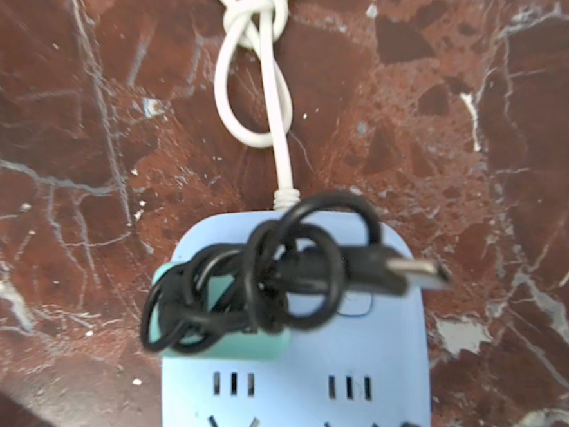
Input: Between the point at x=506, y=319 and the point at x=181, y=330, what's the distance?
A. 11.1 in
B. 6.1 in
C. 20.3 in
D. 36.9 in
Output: B
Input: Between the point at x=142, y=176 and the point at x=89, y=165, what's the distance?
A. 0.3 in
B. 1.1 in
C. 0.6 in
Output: B
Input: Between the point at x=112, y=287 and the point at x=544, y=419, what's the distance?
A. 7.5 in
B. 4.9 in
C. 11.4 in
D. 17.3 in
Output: A
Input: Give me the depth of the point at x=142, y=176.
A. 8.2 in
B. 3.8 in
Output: A
